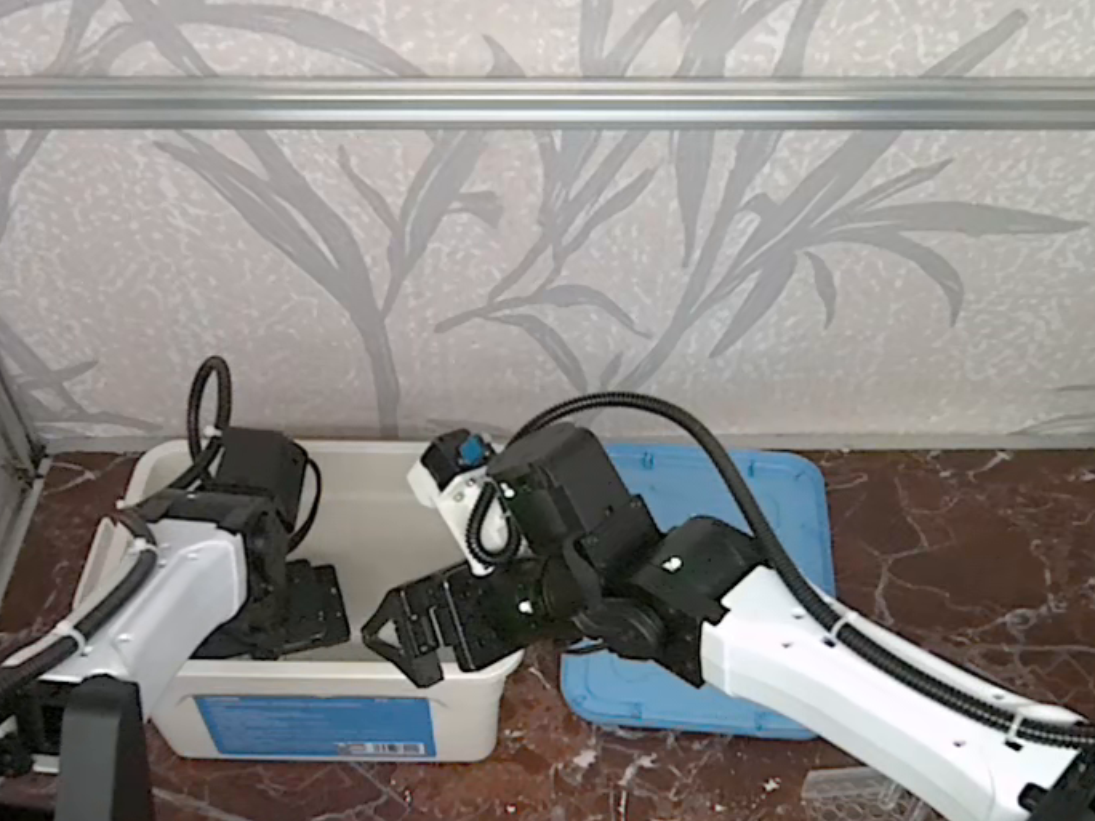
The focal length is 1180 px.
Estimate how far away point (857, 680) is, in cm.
56.4
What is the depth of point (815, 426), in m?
1.272
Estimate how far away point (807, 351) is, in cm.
120.6
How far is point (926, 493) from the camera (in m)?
1.208
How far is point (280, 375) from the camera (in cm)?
121.8
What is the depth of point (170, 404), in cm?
124.3
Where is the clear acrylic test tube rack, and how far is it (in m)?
(855, 818), 0.940 m
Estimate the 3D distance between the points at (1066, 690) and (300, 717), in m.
0.677
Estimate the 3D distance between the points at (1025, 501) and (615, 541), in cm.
70.0
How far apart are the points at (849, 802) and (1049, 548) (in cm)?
37.6
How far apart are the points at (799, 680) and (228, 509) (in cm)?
36.1
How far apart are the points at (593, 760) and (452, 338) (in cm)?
45.1
